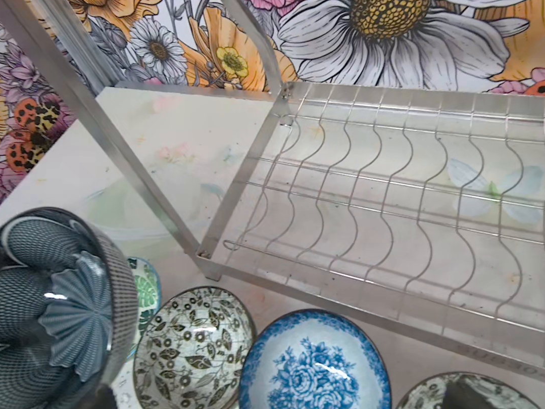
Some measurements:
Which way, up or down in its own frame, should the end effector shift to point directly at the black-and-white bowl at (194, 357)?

Down

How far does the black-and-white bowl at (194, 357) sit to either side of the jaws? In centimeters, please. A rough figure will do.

Left 9 cm

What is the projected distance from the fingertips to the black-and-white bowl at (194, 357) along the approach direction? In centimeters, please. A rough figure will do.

19 cm

